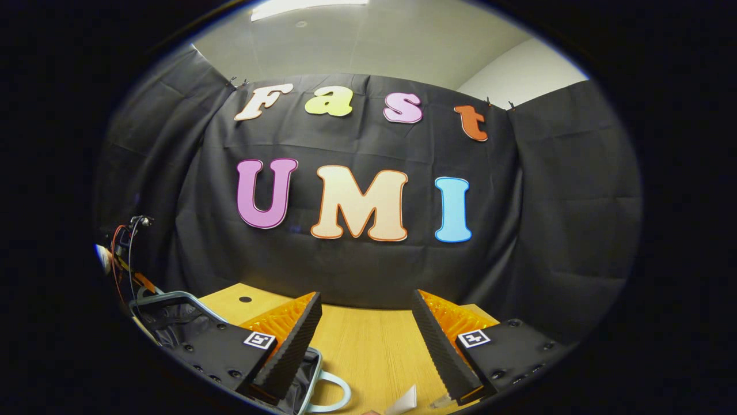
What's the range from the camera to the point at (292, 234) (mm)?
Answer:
677 millimeters.
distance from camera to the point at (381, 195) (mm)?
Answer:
736 millimeters.
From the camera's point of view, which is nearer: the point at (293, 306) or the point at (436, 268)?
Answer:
The point at (293, 306).
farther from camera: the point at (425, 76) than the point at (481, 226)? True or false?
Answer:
True.
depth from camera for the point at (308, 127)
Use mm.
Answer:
731 millimeters.
